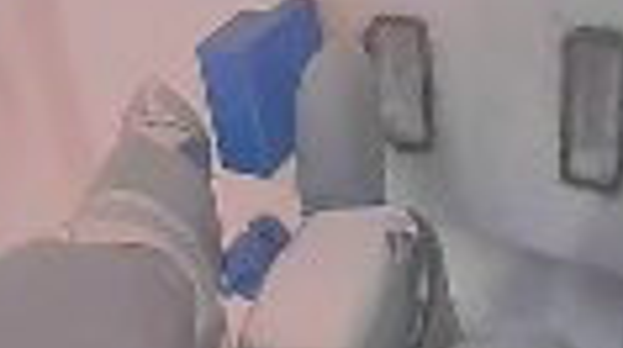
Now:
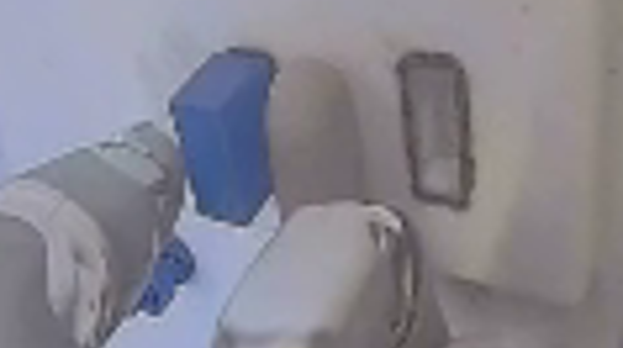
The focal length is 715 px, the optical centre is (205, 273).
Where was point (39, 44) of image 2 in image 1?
[153, 8]
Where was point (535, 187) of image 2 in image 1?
out of view
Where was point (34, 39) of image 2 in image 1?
[147, 3]
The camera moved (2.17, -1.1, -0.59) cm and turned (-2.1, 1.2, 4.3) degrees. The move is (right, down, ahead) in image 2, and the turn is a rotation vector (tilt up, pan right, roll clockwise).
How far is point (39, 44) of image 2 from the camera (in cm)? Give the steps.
In image 1: (153, 8)
Lens distortion: too large to triangulate
Estimated depth ≈ 17.8 cm
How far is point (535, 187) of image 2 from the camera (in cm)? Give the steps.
In image 1: out of view, so can't triangulate
Estimated depth ≈ 10.6 cm
